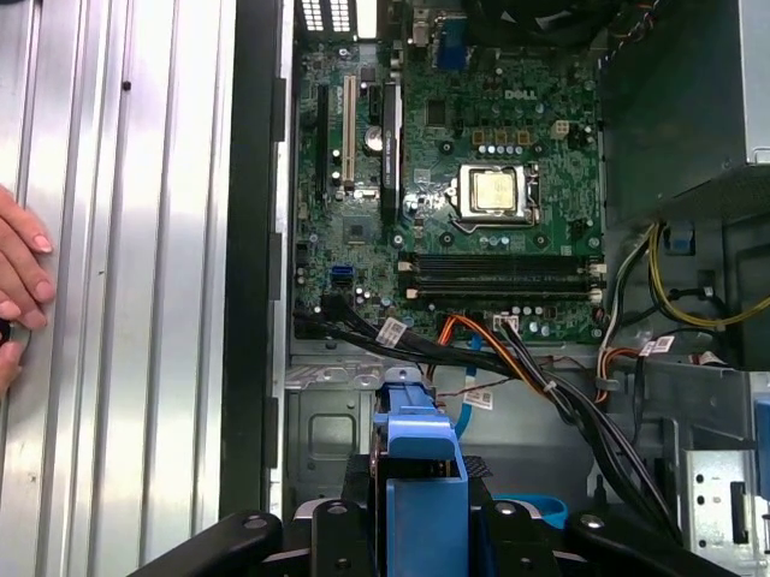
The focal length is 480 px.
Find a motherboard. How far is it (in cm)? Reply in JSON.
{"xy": [448, 198], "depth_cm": 38.8}
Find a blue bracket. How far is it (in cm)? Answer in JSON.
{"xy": [426, 516], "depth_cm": 11.1}
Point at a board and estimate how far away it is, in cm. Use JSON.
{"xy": [496, 102], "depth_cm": 39.6}
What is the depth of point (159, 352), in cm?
39.1
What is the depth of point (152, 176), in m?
0.404
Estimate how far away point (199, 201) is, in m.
0.403
